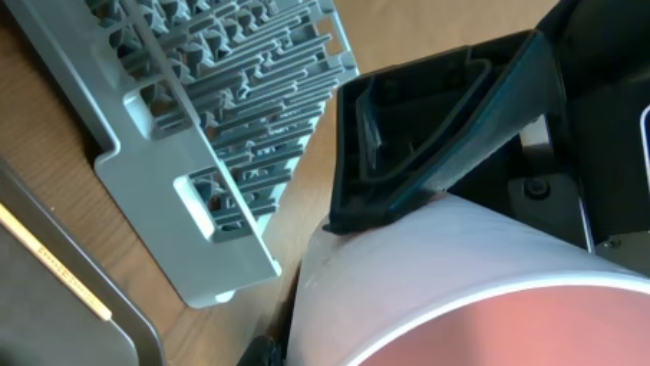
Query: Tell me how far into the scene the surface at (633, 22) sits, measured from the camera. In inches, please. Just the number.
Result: 7.3
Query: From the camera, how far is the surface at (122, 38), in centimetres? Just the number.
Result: 29.8
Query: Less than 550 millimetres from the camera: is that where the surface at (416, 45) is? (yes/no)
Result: no
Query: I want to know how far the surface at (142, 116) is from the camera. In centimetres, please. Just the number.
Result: 32.4
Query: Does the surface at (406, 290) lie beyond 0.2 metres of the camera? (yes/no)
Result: no
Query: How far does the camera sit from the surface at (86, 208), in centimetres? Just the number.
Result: 33.2
